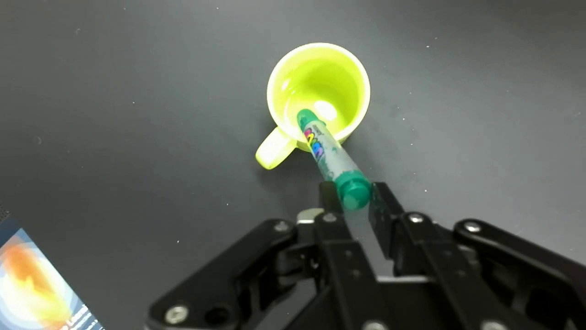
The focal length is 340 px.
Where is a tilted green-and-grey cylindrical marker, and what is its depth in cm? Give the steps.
Location: (332, 156)
Opposite edges: (318, 167), (344, 150)
Size in the image = sqrt((344 - 318)^2 + (167 - 150)^2) = 31 px
Actual size ≈ 1.9 cm
Depth = focal length * actual size / size in the image = 340 * 1.9 / 31 = 20.8 cm
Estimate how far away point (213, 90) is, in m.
0.38
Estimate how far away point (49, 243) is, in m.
0.39
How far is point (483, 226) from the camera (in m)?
0.12
